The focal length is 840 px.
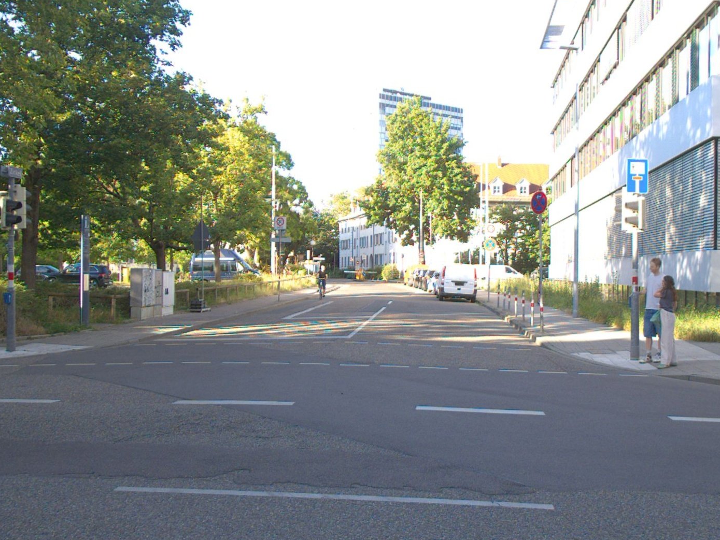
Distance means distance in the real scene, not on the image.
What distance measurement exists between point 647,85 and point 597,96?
11.1 metres

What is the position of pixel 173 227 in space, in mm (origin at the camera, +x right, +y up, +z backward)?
(-7510, 1638, -33971)

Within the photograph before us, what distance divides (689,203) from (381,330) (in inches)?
461

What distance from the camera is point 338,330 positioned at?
2190 centimetres

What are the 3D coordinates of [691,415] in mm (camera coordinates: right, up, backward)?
(3729, -1565, -9298)

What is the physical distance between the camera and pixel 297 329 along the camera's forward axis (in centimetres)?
2252

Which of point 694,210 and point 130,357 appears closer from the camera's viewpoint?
point 130,357

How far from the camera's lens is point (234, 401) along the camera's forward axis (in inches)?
395

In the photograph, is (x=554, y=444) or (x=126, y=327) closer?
(x=554, y=444)

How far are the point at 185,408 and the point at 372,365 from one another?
5.22 metres

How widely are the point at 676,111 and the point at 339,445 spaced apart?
78.2ft

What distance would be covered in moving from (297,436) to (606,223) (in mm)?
37366

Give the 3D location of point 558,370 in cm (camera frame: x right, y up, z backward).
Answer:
(331, -160, -1391)

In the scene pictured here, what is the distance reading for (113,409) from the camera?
9708 mm

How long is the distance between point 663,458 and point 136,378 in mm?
8292

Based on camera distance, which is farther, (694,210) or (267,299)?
(267,299)

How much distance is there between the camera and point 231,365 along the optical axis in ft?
46.2

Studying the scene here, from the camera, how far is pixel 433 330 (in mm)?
21960

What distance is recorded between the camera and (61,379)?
12.8m

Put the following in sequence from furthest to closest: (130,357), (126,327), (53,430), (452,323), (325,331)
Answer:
(452,323) > (126,327) > (325,331) > (130,357) > (53,430)

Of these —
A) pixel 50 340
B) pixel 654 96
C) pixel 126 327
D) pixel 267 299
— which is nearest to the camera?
pixel 50 340

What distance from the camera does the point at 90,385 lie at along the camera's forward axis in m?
11.9

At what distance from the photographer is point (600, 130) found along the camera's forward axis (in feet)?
149
